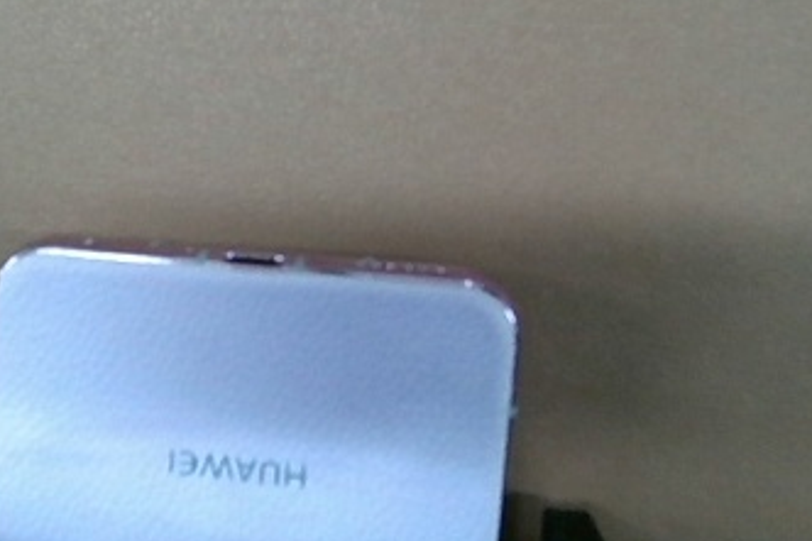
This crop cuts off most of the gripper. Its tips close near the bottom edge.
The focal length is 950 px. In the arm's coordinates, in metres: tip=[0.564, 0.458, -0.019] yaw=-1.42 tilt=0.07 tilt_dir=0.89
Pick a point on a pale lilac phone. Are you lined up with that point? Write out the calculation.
Pale lilac phone: pixel (248, 503)
Going straight down, the gripper lands at: (271, 532)
Gap right in the picture ~ 0.001 m
Gap up in the picture ~ 0.017 m
Picture right, in the arm's axes = (cos(yaw), sin(yaw)) = (cos(-1.42), sin(-1.42)) = (0.150, -0.989)
Picture up, in the arm's axes = (-sin(yaw), cos(yaw)) = (0.989, 0.150)
Move = gap right * picture right + gap up * picture up = 0.001 * (0.150, -0.989) + 0.017 * (0.989, 0.150) = (0.017, 0.002) m
Goal = tip + move = (0.564, 0.458) + (0.017, 0.002) = (0.581, 0.460) m
Distance to move = sqrt(0.017**2 + 0.002**2) = 0.017 m
Lined up (within 0.02 m)? 0.017 < 0.02, so yes
